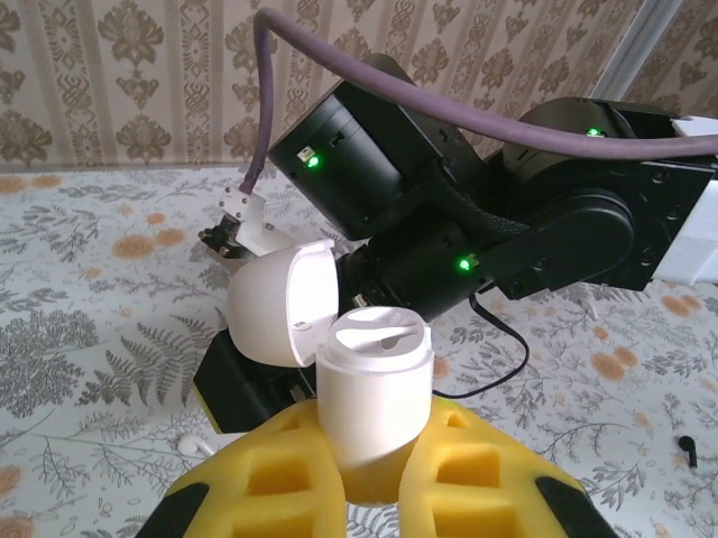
[request] Which is the closer of the two, point (x=114, y=369) or the charging case at (x=376, y=381)?
[reply] The charging case at (x=376, y=381)
[request] Distance from the charging case at (x=376, y=381) to point (x=39, y=116)? [centimeters]
[reply] 65.1 cm
[request] Seen from the camera, which is farther off, point (x=632, y=302) or point (x=349, y=233)?
[reply] Point (x=632, y=302)
[request] Say the depth of point (x=300, y=148). [centimeters]
[reply] 18.5 cm
[request] What distance is point (x=39, y=116) from the camera at? [centimeters]
[reply] 53.6 cm
[request] Measure the straight-line distance from point (x=632, y=302) to point (x=54, y=77). [centimeters]
[reply] 80.8 cm
